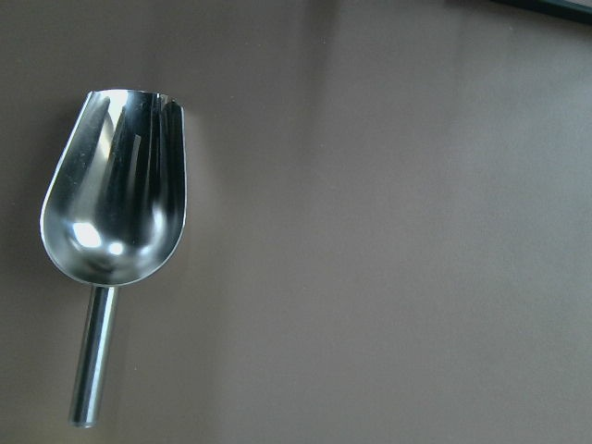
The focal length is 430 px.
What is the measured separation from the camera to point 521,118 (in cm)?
33.5

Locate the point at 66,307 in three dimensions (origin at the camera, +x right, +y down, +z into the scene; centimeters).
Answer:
(-18.0, 6.8, 33.2)

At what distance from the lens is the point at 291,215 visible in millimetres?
334

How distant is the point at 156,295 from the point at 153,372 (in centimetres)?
6.1

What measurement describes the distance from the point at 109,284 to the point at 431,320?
9.68 inches

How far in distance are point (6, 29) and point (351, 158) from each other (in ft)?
0.918

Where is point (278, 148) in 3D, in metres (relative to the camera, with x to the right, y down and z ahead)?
(-0.014, -0.056, 0.331)

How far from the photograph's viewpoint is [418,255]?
0.338 m

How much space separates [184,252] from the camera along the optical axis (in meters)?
0.333

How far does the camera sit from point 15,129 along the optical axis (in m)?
0.326

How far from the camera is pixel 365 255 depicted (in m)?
0.337

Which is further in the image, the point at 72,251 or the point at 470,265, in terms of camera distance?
the point at 470,265

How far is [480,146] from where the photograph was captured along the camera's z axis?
33.6 centimetres

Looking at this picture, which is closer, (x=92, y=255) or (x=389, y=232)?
(x=92, y=255)

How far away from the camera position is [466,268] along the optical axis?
0.339m

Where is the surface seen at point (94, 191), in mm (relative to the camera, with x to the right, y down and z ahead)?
(-144, -21, 305)

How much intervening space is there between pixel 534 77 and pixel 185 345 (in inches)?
13.58

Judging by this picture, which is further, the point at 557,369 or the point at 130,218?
the point at 557,369

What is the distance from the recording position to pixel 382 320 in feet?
1.113

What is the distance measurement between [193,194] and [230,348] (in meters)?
0.124

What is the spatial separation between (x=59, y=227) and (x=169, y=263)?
8.0cm
